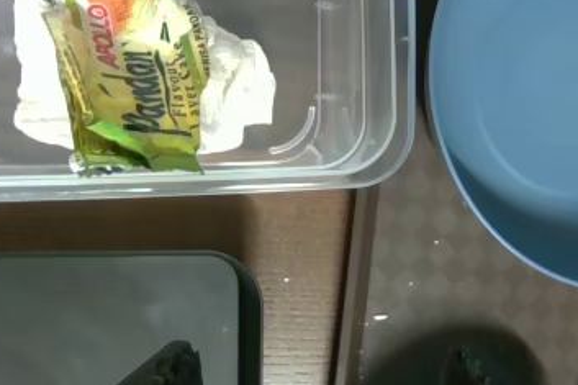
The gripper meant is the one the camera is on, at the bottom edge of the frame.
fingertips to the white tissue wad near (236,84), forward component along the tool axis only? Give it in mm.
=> Approximately 158 millimeters.
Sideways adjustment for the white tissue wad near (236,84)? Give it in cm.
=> Left: 3.6 centimeters.
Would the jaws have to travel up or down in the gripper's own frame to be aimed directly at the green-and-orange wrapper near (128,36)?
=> Up.
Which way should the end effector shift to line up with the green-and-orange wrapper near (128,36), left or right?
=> Left.
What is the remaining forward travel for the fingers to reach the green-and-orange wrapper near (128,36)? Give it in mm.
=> Approximately 140 millimeters.
